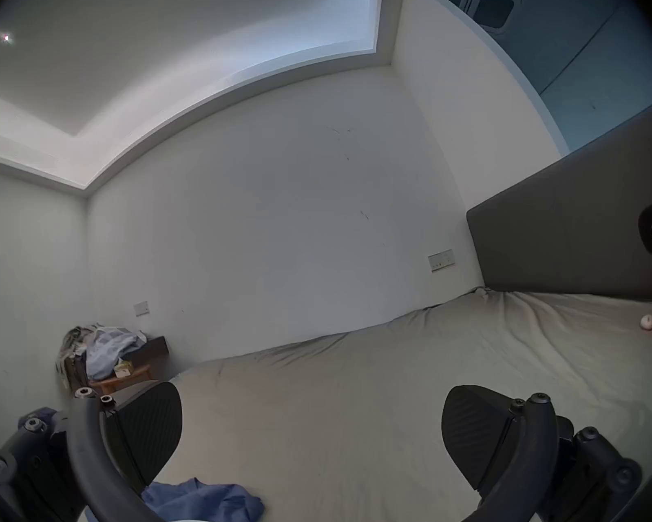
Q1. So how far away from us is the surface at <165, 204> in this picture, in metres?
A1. 1.474 metres, roughly.

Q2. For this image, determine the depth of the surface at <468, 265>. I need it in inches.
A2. About 51.8 inches.

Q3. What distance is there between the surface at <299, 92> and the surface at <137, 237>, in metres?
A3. About 1.722 metres apart.

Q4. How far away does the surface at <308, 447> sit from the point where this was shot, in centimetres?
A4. Estimated at 39.2 centimetres.

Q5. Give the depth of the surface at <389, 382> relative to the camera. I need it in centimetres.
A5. The depth is 60.5 centimetres.

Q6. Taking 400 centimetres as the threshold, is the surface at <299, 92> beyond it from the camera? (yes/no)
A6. No

